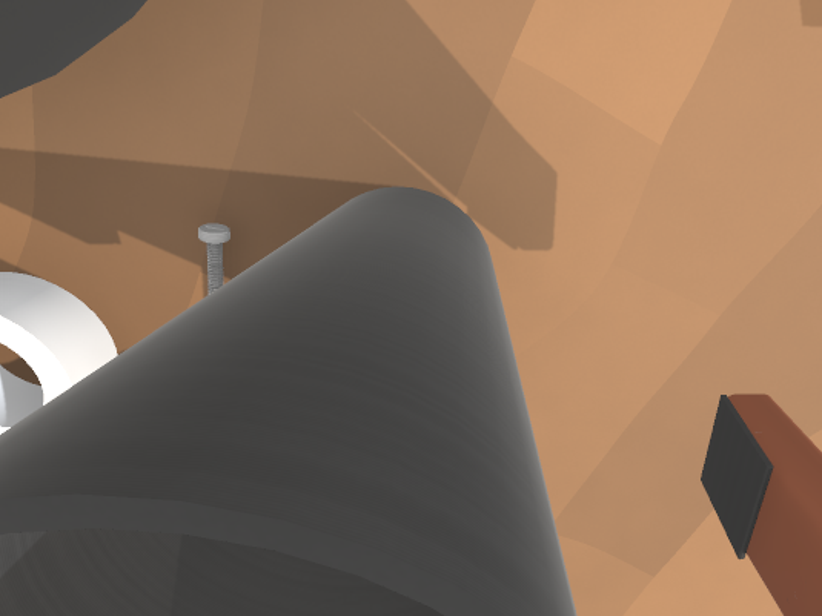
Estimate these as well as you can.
forward gap from the gripper tips along the approach axis to the bolt located at (214, 251) (cm)	5
forward gap from the gripper tips along the approach axis to the roll of tape located at (45, 343) (cm)	4
forward gap from the gripper tips along the approach axis to pixel (796, 59) (cm)	6
